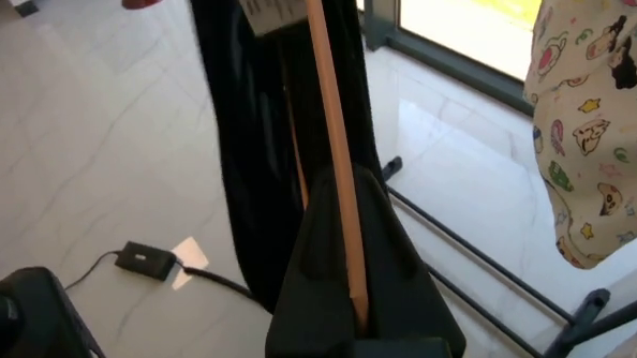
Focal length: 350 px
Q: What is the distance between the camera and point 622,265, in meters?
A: approximately 1.033 meters
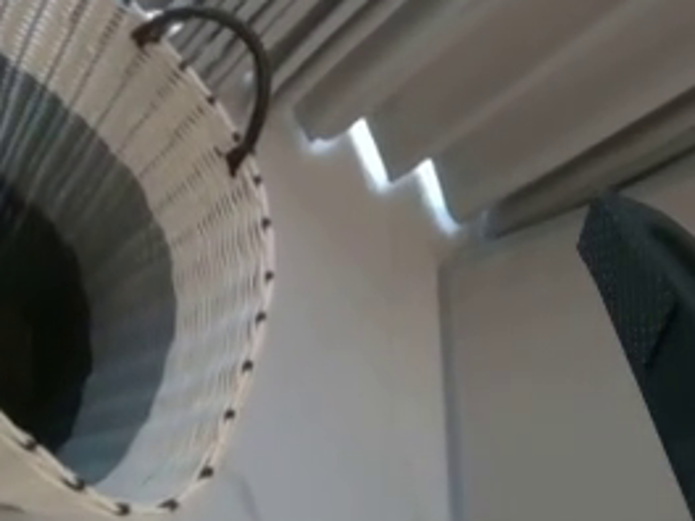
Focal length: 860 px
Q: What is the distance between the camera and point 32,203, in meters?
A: approximately 0.887 meters
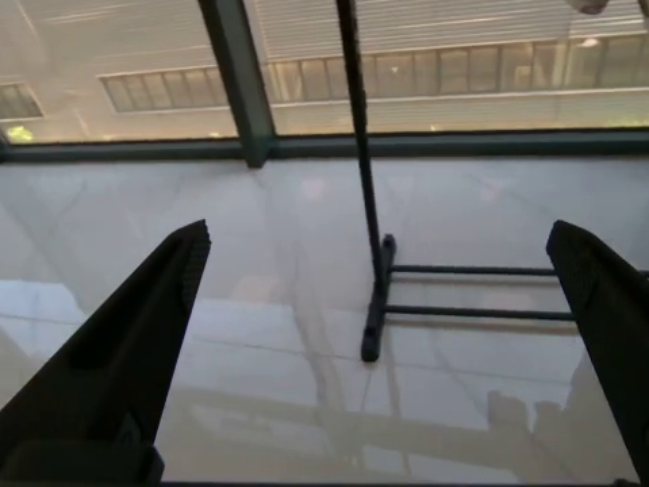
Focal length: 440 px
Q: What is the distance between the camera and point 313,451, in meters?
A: approximately 0.782 meters
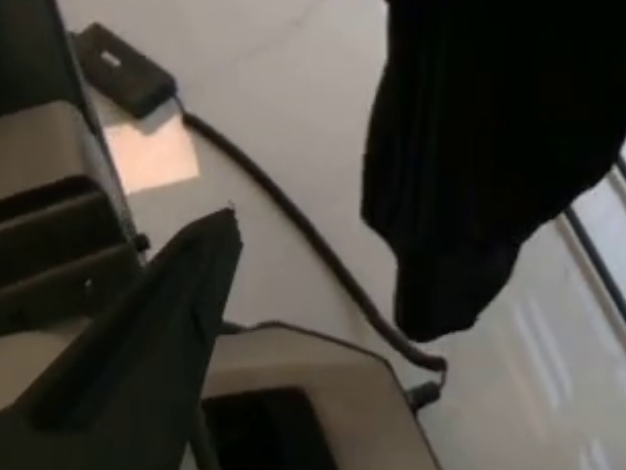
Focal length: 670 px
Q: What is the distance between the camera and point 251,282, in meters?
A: approximately 1.106 meters
